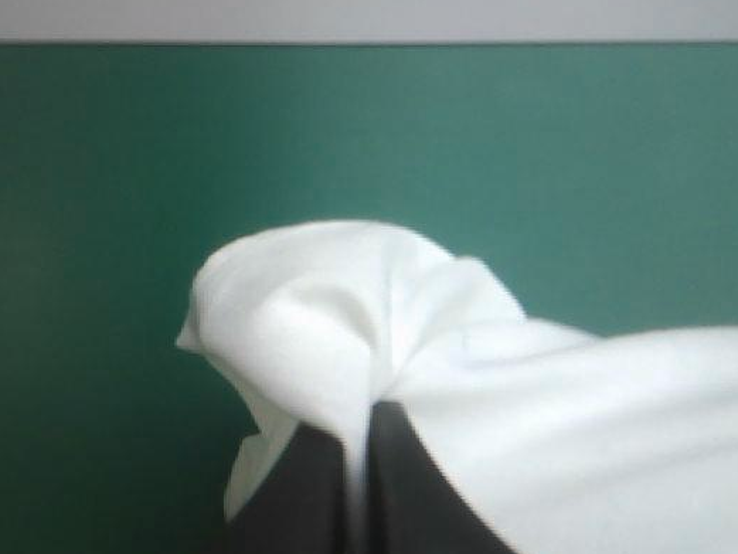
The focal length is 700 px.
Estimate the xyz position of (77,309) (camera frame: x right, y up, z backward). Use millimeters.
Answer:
(-113, -13, -270)

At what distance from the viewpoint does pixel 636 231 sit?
30.1 centimetres

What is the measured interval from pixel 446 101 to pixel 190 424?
7.35 inches

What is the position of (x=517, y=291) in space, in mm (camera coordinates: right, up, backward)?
(61, -6, -288)

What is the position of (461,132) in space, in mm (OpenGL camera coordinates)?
(42, 66, -322)

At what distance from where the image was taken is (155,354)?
263 mm

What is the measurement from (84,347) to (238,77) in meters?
0.15

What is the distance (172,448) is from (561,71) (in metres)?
0.25

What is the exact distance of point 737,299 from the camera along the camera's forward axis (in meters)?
0.29

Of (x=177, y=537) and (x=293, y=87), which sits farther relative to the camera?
(x=293, y=87)

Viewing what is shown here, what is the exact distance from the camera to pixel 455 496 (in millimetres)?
87

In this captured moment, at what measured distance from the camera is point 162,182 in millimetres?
299

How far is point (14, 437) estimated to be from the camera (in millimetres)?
243

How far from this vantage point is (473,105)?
0.33m

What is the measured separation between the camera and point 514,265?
29.0 centimetres

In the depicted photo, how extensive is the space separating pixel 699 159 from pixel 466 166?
0.11 metres

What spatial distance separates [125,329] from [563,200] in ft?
0.62

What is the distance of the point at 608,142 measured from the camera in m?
0.32

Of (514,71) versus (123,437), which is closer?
(123,437)

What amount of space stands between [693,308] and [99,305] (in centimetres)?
23.5
